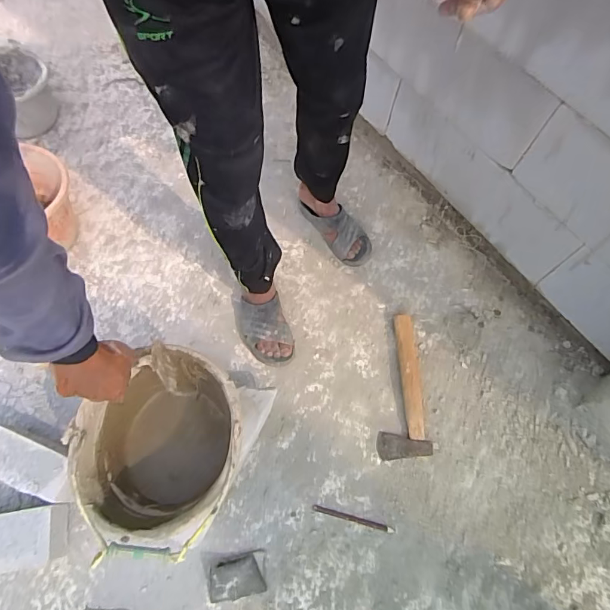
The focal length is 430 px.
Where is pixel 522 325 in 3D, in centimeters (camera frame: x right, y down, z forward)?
(58.1, 5.4, 113.1)

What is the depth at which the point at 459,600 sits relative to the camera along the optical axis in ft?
2.909

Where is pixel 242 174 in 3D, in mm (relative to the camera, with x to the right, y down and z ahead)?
(-94, -198, 644)

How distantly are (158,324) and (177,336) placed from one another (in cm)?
6.2

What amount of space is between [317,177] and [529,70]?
479 mm

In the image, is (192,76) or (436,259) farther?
(436,259)

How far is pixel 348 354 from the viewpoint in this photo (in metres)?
1.069

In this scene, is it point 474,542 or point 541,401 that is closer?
point 474,542

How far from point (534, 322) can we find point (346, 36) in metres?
0.882

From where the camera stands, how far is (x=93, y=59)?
1470mm

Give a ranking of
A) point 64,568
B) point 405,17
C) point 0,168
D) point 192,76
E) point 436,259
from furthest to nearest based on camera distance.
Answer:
point 436,259 > point 405,17 > point 64,568 > point 192,76 > point 0,168

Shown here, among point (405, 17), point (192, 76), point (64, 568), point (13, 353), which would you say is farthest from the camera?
point (405, 17)

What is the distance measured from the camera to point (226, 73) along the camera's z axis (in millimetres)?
518

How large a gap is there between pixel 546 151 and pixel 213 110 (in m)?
0.717

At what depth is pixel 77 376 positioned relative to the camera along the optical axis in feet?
1.585

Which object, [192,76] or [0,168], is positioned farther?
[192,76]

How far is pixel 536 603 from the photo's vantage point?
89.2cm

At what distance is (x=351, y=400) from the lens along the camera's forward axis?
3.371 ft

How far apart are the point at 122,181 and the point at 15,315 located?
3.249ft

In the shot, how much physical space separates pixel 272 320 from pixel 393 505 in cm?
49.6

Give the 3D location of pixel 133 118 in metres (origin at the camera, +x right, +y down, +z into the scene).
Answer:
(-0.536, -0.584, 1.329)

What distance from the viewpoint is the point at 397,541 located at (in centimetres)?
91.6

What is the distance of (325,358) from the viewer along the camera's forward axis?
1059 millimetres
